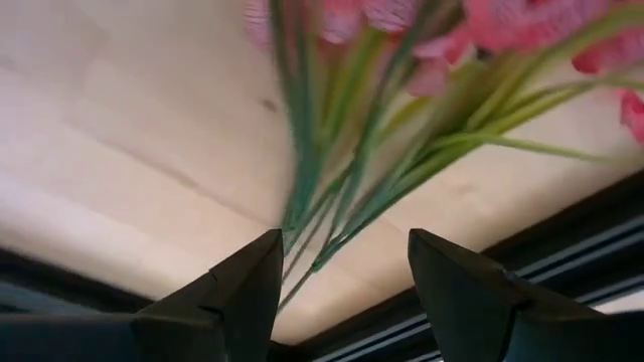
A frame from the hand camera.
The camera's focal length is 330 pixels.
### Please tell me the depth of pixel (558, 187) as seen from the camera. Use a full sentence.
The camera is separated from pixel (558, 187) by 14.8 cm.

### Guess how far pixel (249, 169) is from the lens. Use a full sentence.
Seen from the camera, pixel (249, 169) lies at a depth of 14.8 cm.

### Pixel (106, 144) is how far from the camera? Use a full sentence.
The range from the camera to pixel (106, 144) is 14.2 cm.

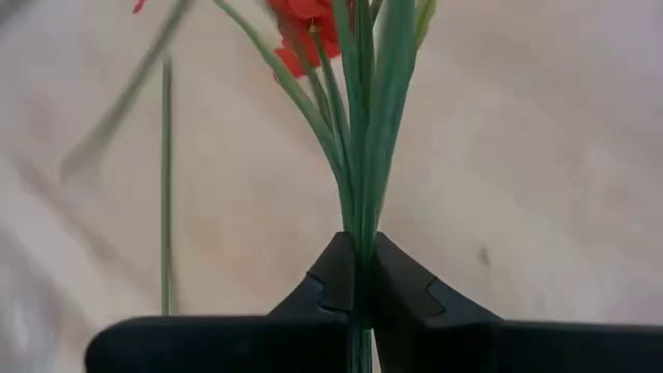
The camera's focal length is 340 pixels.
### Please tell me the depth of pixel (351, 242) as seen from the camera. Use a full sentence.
The camera is separated from pixel (351, 242) by 9.6 cm.

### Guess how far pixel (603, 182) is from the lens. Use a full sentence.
Seen from the camera, pixel (603, 182) lies at a depth of 19.6 cm.

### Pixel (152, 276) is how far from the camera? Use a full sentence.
The range from the camera to pixel (152, 276) is 24.1 cm.

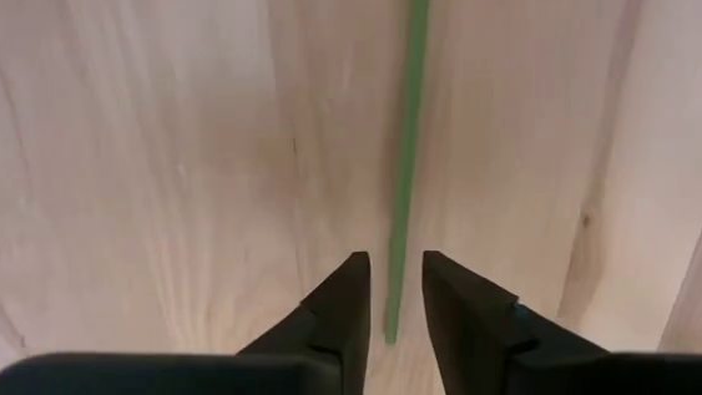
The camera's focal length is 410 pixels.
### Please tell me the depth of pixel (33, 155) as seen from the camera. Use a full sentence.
The camera is separated from pixel (33, 155) by 10.9 cm.

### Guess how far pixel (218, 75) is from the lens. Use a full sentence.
Seen from the camera, pixel (218, 75) lies at a depth of 10.6 cm.

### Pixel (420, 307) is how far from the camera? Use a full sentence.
The range from the camera to pixel (420, 307) is 14.3 cm.

